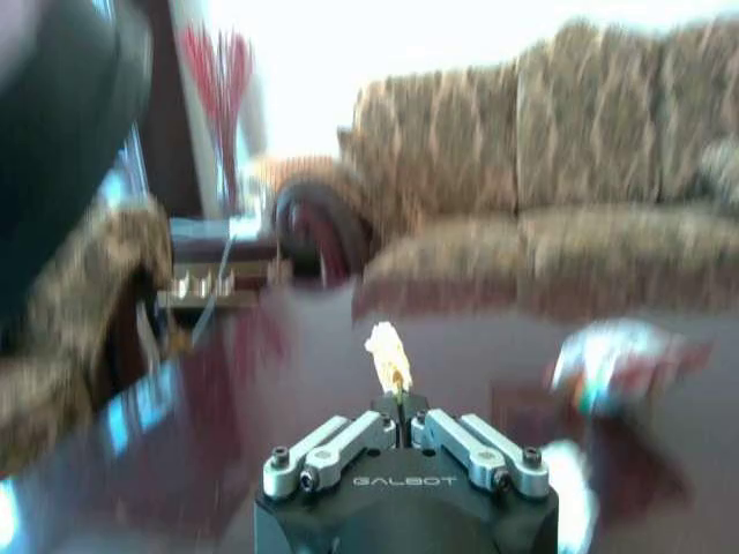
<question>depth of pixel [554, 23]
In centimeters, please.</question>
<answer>172.2</answer>
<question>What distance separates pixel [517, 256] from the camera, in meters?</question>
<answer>1.105</answer>
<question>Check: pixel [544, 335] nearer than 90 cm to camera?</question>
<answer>Yes</answer>
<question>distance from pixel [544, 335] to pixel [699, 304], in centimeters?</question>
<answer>24.1</answer>
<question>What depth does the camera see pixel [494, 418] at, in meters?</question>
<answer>0.364</answer>
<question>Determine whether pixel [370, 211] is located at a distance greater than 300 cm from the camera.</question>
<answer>No</answer>
